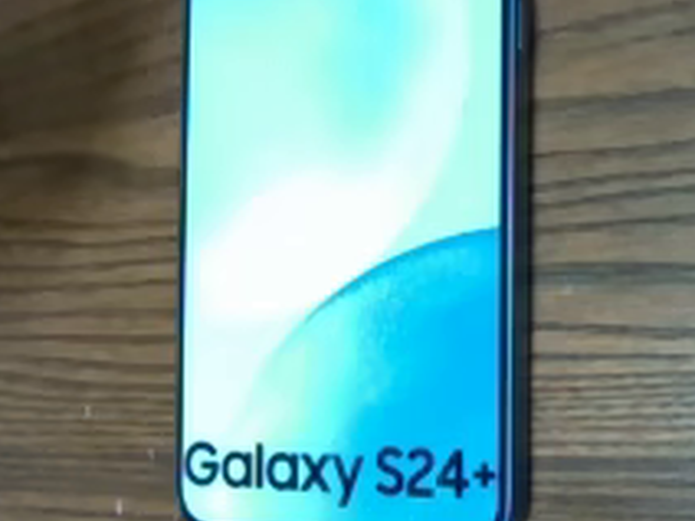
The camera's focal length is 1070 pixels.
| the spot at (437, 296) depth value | 7.7 inches |
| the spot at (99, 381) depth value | 9.8 inches |
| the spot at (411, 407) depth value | 7.7 inches |
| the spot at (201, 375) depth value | 8.8 inches |
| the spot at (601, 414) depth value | 7.3 inches |
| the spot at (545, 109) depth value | 7.8 inches |
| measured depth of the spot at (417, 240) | 7.8 inches |
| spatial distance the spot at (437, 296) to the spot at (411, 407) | 0.8 inches |
